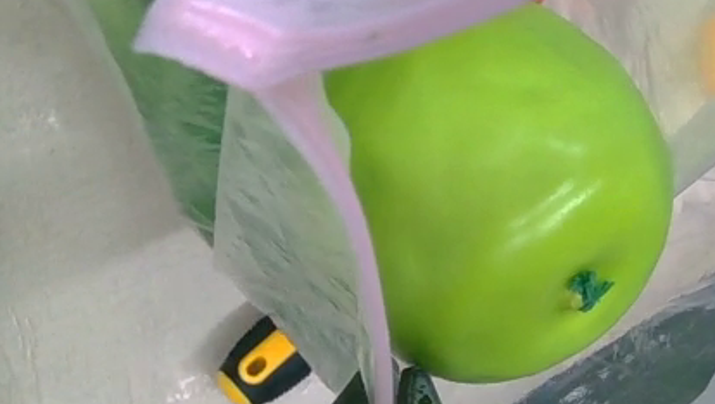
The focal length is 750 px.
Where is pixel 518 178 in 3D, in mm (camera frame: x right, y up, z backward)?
(26, 4, -120)

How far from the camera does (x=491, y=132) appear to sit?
0.396 feet

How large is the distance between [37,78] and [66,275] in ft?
0.243

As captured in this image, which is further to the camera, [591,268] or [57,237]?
[57,237]

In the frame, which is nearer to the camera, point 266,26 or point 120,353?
point 266,26

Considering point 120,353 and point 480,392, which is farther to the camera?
point 480,392

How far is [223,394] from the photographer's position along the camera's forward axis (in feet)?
1.057

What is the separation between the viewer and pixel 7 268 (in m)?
0.289

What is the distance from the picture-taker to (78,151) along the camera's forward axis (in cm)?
29.7

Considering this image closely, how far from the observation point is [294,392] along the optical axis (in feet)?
1.095

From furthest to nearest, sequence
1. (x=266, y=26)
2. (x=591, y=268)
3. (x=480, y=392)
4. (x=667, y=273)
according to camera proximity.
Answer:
(x=667, y=273)
(x=480, y=392)
(x=591, y=268)
(x=266, y=26)

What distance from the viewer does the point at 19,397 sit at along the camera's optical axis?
0.292 metres

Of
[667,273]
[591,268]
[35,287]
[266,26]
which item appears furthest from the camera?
[667,273]

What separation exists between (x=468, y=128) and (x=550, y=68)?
1.9 cm

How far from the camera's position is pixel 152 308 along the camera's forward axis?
1.016ft

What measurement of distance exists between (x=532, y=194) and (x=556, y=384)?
29.9 cm

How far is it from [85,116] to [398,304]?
0.205 m

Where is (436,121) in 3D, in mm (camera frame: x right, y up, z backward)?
(13, 13, -123)

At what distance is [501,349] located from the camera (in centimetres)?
13.2

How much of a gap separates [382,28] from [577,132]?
47mm

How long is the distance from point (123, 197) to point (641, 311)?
0.932 feet

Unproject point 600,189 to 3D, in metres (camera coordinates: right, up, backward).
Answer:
(0.041, 0.002, -0.122)

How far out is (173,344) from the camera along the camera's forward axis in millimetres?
314
